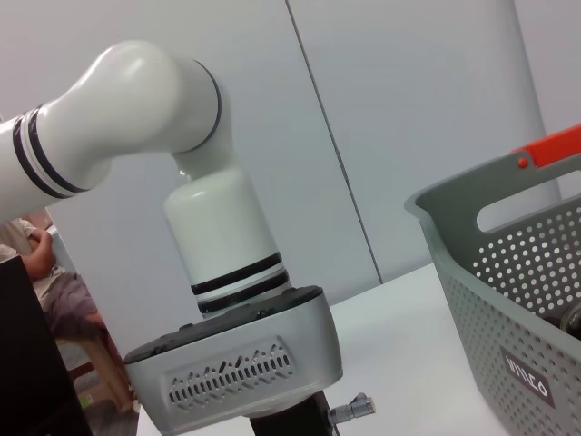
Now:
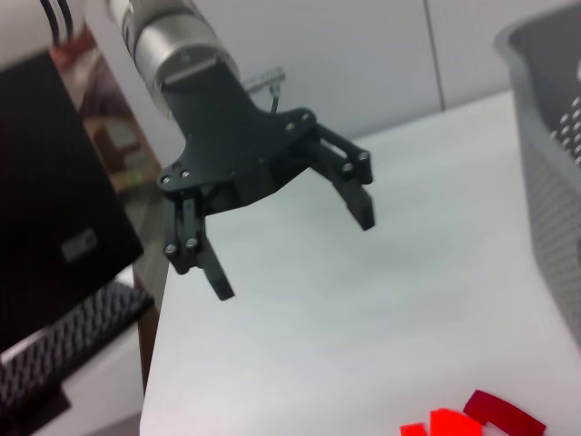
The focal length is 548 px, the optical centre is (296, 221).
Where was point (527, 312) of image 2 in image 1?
out of view
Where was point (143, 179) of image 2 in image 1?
[94, 401]
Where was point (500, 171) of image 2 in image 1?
[439, 325]
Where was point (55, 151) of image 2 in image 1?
[19, 352]
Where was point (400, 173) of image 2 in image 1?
[352, 337]
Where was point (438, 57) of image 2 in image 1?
[371, 238]
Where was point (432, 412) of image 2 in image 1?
out of view
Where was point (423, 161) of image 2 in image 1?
[371, 325]
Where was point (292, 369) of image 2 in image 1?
out of view
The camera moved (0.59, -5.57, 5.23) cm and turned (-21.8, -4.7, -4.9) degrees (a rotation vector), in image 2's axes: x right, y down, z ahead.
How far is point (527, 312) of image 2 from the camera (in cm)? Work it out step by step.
Match in image 1: out of view, so can't triangulate
Depth by eye ≈ 42.5 cm
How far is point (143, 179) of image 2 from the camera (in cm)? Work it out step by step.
Match in image 1: (94, 401)
Lens distortion: small
With the camera's turn undone = (94, 401) rotated by (21.8, 4.7, 4.9) degrees = (146, 170)
Shift in y = 170 - 179 = -9 px, too small to triangulate
Depth by eye ≈ 265.0 cm
